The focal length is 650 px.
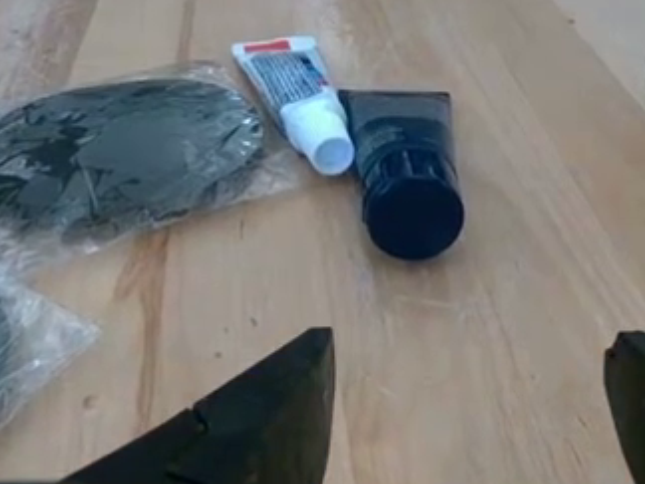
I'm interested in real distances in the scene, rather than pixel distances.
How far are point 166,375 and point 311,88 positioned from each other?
117 mm

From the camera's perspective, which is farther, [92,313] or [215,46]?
[215,46]

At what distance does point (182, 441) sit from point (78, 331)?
0.126m

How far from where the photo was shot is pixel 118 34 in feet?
1.031

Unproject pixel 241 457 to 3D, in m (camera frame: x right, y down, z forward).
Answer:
(-0.008, 0.022, 0.066)

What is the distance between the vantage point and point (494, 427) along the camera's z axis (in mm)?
158

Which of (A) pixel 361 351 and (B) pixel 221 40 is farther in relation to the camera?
(B) pixel 221 40

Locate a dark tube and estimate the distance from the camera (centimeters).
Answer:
(403, 170), 19.1 centimeters

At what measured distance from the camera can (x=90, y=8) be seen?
1.095ft

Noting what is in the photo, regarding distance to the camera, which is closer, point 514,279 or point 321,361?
point 321,361

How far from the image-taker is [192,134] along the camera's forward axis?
24.1 cm

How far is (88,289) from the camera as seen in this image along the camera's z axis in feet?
0.648

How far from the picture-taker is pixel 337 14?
328mm

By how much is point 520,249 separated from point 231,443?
0.504 ft

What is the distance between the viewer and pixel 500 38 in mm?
309

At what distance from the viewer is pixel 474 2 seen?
0.338m

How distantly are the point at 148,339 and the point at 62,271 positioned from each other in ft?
0.130

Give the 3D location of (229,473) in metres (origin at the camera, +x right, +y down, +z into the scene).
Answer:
(-0.009, 0.022, 0.063)
